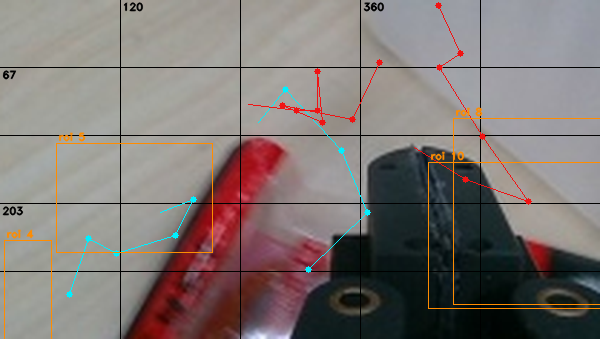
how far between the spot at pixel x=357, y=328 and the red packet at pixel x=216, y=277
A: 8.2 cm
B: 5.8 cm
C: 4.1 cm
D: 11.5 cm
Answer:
D
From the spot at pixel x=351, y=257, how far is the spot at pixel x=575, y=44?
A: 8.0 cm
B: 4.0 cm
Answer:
A
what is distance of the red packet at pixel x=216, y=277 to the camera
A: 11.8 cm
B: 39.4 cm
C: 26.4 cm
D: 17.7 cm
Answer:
D
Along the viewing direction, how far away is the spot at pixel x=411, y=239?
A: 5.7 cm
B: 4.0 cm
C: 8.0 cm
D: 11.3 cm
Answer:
C
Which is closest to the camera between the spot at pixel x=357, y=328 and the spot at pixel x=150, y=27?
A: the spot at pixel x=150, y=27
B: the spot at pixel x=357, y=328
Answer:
B
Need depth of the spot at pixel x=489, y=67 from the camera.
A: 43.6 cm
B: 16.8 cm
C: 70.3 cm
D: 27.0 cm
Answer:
B
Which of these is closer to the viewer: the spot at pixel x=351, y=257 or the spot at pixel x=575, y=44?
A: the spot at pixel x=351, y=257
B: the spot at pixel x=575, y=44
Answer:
A
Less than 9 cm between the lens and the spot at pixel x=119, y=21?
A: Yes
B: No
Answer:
B
